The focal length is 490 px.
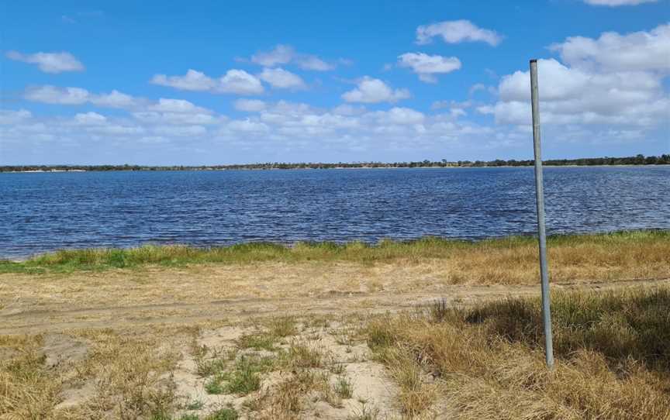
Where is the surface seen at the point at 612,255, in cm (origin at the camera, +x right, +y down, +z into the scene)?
(920, 151, 1625)

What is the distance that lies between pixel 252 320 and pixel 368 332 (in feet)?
9.09

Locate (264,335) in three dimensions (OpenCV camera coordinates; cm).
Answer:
(-122, 218, 852)

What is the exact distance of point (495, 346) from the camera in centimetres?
672

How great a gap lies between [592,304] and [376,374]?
438 centimetres

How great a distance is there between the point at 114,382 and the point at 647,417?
19.3ft

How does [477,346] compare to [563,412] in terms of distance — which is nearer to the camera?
[563,412]

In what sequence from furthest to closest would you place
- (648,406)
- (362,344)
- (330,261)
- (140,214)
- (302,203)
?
1. (302,203)
2. (140,214)
3. (330,261)
4. (362,344)
5. (648,406)

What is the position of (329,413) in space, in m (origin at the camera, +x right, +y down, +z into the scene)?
(-0.06, 2.25, 5.41)

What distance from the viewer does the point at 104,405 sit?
5.48 m

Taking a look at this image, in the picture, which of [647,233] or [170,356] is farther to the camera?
[647,233]

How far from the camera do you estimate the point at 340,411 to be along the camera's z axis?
549 centimetres

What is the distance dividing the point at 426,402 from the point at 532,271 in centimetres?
1034

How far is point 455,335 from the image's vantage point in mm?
7074

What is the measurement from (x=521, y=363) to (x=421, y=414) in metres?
1.64

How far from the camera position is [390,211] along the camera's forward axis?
47531mm

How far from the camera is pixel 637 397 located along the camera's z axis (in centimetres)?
496

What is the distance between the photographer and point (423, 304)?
11164 mm

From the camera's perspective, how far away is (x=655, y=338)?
662cm

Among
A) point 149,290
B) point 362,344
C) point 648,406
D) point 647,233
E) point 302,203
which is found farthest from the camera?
point 302,203

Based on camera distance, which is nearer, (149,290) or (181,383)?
(181,383)

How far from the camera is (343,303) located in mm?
11719

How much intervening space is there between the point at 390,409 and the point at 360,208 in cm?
4609
